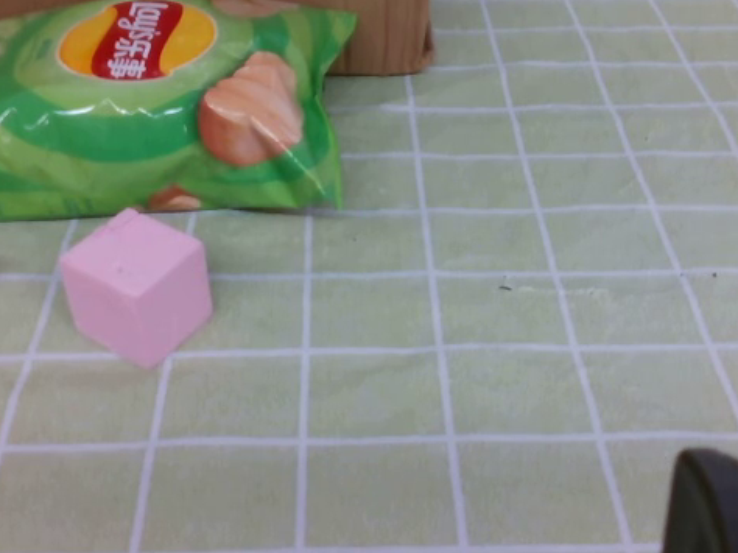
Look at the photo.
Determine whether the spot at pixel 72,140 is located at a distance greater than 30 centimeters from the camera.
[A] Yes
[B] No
[A]
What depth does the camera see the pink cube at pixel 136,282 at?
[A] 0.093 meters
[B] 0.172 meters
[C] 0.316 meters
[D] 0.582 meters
[C]
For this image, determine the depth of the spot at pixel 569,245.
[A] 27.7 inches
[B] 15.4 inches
[B]
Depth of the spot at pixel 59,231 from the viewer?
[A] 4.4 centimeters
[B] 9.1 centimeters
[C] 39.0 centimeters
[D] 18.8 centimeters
[C]
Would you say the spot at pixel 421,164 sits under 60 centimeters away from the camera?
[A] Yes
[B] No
[A]
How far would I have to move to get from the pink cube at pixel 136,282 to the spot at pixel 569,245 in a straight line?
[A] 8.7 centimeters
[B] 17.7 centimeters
[B]
